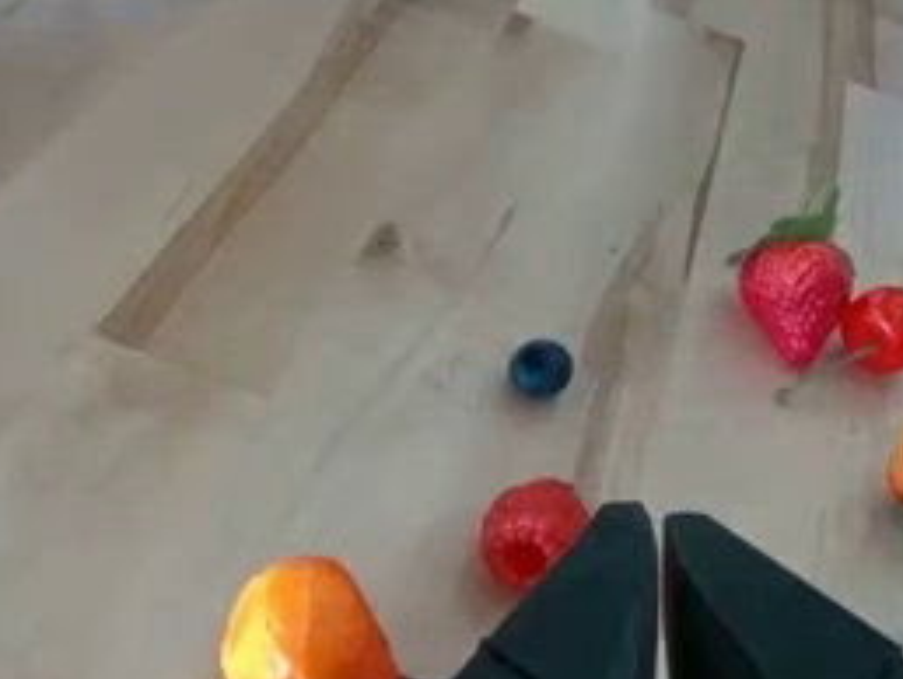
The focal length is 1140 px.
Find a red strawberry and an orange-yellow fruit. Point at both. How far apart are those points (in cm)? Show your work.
Red strawberry: pixel (799, 274), depth ≈ 32.3 cm
Orange-yellow fruit: pixel (309, 666), depth ≈ 19.5 cm
Offset across the image ≈ 13.6 cm
Depth offset = 32.3 - 19.5 = 12.8 cm
Total distance = √(offset across the image² + depth offset²) = √(13.6² + 12.8²) = 18.7 cm
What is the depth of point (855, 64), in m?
0.459
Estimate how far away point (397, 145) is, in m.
0.341
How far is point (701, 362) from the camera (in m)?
0.314
